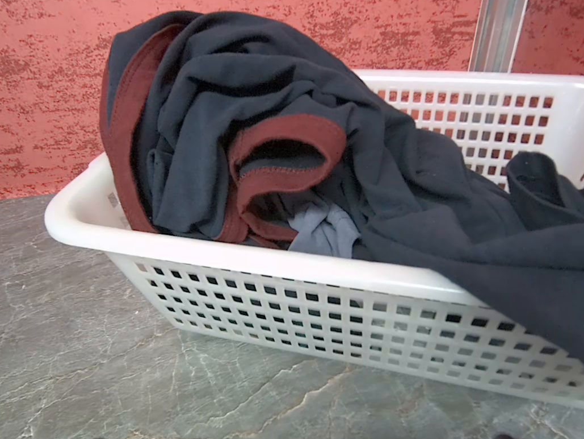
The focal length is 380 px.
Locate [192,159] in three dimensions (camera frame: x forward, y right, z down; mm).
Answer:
(213, -55, -30)

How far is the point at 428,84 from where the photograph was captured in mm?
342

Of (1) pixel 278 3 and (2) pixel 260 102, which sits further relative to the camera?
(1) pixel 278 3

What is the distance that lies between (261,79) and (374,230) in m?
0.099

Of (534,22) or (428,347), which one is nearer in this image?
(428,347)

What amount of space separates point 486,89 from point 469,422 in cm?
25.2

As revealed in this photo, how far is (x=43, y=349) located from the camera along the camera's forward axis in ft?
0.857

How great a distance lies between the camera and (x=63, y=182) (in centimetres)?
46.2

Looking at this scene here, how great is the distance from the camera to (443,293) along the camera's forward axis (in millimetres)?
141

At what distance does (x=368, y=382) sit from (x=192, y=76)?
193mm

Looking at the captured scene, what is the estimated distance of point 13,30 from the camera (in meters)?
0.376

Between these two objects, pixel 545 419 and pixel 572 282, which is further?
pixel 545 419

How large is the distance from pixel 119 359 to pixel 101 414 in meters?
0.037

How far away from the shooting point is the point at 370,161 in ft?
0.684

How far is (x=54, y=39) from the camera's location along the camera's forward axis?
383mm

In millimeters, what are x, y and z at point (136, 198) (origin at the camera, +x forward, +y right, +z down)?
(221, -89, -11)

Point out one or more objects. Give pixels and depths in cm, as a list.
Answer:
- basket (85, 210): 21.2 cm

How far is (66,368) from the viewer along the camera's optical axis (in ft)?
0.812
